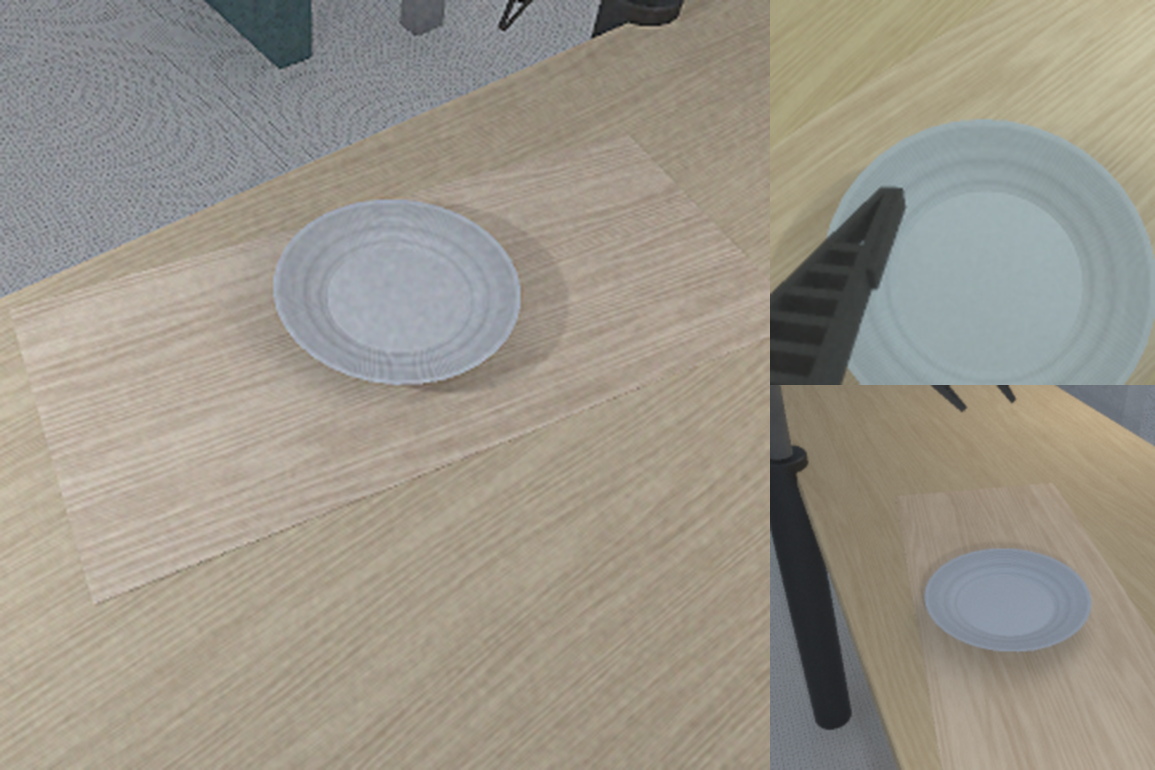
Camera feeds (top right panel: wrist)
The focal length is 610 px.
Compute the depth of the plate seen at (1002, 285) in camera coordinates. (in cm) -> 36.1 cm or so.
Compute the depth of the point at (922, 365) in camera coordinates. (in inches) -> Close to 13.3 in.
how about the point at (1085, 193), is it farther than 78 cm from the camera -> no
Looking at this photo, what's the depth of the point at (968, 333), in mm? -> Its depth is about 350 mm.
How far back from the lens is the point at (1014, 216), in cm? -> Approximately 37.5 cm.
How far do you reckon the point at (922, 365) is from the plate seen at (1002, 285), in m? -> I get 0.068 m.
